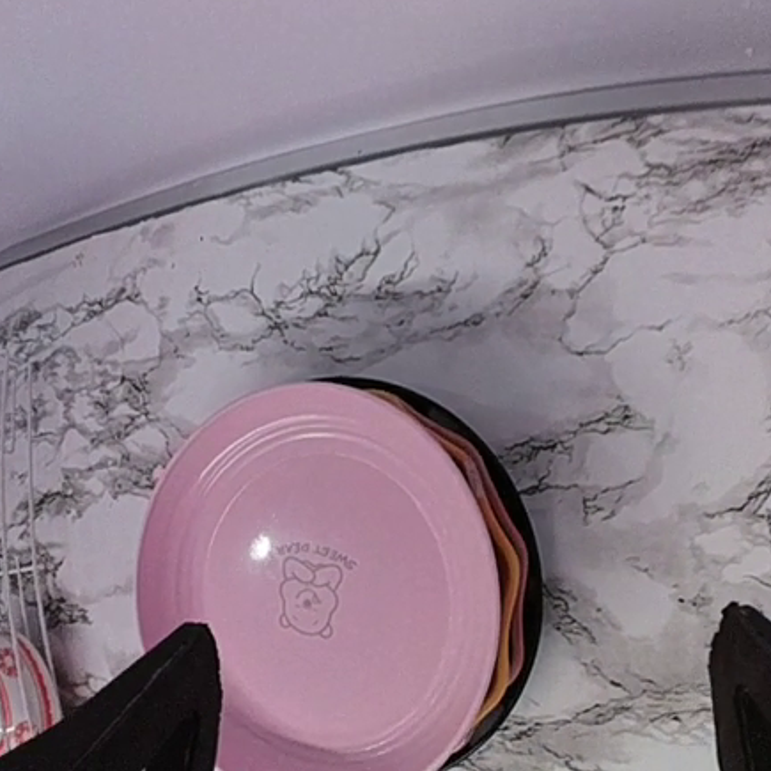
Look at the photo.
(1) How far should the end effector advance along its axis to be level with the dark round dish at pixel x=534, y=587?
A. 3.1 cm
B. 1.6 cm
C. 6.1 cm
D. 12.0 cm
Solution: D
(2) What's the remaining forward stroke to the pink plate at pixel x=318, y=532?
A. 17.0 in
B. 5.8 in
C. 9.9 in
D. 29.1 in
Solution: B
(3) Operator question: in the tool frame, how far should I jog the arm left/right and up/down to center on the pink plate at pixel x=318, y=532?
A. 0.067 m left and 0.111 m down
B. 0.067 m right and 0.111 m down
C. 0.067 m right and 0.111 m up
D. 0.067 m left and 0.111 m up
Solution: A
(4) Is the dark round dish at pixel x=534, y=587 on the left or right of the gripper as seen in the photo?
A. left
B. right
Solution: B
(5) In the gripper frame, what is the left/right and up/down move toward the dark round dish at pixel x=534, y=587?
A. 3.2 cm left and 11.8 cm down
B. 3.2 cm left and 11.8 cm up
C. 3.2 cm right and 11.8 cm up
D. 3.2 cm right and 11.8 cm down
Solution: D
